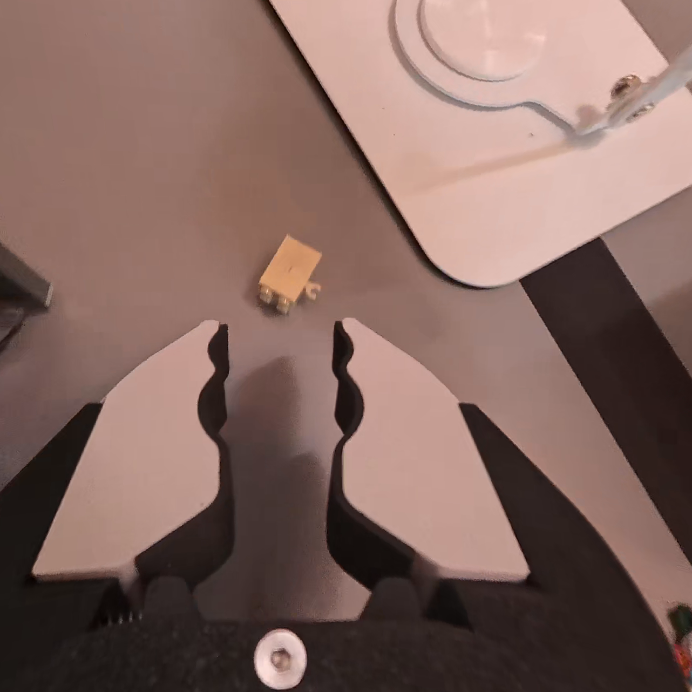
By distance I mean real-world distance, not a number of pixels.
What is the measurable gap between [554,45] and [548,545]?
248 mm

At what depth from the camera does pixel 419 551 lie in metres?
0.07

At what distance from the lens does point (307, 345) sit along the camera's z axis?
17.9cm

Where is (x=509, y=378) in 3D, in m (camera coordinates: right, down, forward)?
(0.066, 0.014, 0.197)

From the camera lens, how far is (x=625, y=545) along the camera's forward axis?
192 millimetres

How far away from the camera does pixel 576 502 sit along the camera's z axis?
0.19 m

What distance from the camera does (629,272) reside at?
0.22 metres

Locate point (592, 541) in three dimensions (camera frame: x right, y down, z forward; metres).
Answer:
(0.036, 0.030, 0.073)

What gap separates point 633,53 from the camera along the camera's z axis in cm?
24.6

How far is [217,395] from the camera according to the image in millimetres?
98

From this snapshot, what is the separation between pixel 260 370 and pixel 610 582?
0.425 ft

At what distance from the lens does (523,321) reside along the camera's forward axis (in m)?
0.20

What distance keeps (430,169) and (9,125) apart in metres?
0.18

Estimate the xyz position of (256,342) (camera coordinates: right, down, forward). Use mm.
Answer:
(-38, -1, 174)

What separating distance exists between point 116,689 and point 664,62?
0.33 meters

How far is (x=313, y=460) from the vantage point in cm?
16.9
